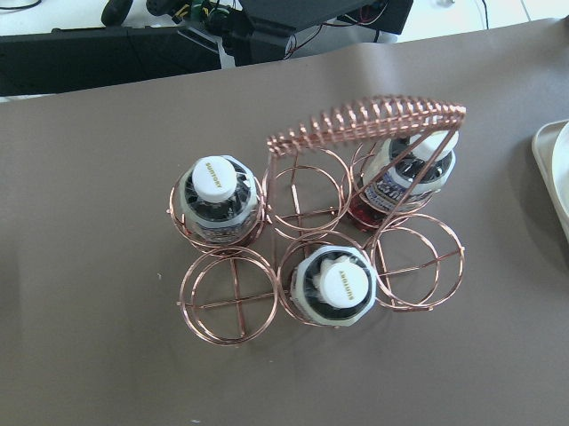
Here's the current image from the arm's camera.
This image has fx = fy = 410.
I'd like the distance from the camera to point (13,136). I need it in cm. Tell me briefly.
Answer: The z-distance from the camera to point (13,136) is 52.1 cm.
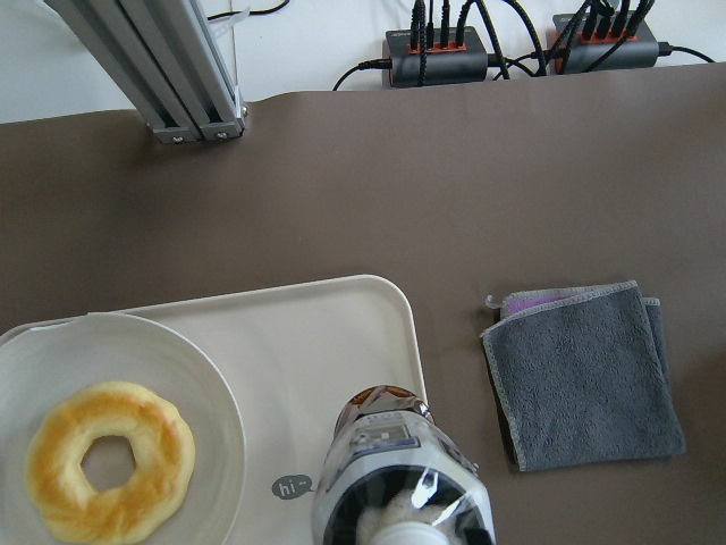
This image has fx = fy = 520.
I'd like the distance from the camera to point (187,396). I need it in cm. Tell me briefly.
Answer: The z-distance from the camera to point (187,396) is 37.4 cm.
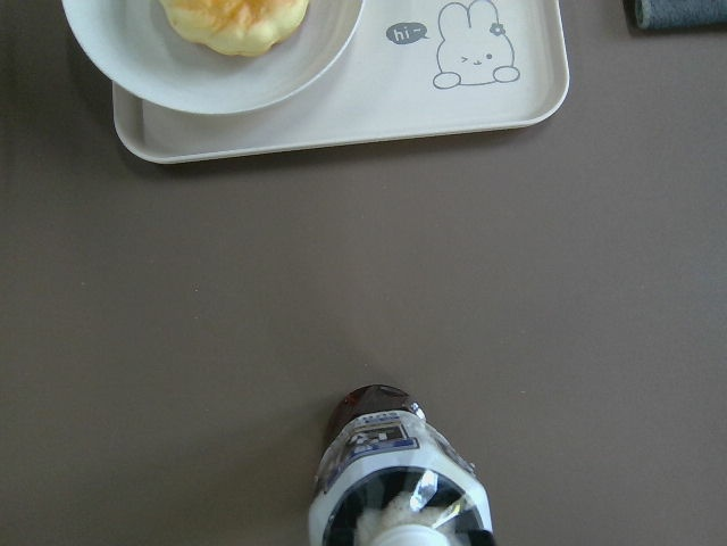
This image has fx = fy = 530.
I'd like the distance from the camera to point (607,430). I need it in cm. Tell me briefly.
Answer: The z-distance from the camera to point (607,430) is 33.8 cm.
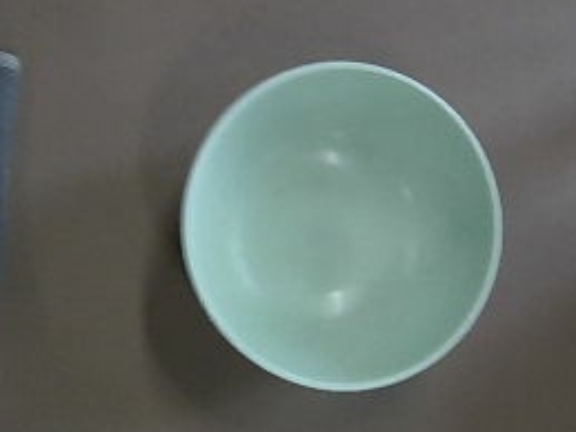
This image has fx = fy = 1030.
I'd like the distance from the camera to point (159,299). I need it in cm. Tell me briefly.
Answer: The z-distance from the camera to point (159,299) is 45.2 cm.
